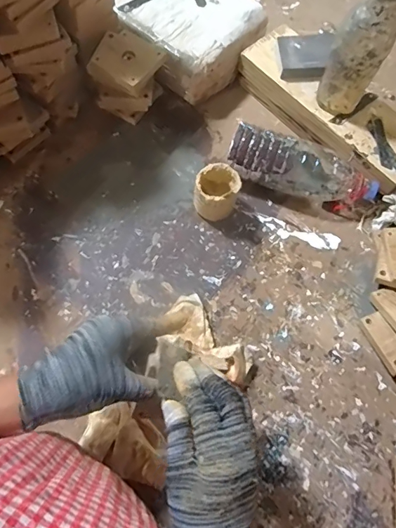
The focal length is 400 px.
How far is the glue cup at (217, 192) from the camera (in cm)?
61.5
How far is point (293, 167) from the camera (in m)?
0.596
